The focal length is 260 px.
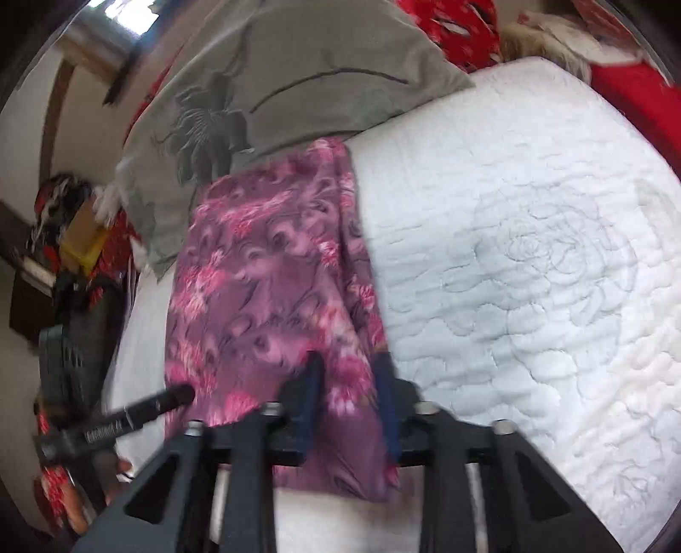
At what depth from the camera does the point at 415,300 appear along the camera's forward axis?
13.8 cm

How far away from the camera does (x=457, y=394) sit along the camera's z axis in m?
0.107

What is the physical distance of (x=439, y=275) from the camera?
136mm

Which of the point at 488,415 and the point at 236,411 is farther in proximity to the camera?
the point at 236,411

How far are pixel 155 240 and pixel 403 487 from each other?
556 mm

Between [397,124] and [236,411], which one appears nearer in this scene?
[236,411]

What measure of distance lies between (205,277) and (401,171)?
0.178 meters

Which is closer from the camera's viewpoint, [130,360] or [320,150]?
[320,150]

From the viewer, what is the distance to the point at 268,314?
0.494ft

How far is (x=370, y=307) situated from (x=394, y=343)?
24 mm

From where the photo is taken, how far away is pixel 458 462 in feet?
0.168

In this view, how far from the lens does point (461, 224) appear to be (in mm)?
139

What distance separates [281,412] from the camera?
0.249 feet

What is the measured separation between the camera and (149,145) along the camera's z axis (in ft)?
0.988

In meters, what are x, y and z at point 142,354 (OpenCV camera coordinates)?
(-0.402, 0.131, 0.393)

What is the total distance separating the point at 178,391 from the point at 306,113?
1.009ft

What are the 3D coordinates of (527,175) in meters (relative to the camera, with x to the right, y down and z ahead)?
(0.112, -0.069, 0.119)

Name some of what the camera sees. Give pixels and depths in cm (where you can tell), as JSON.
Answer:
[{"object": "garment", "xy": [264, 272], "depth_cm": 16.5}, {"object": "dark crate", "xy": [64, 362]}]
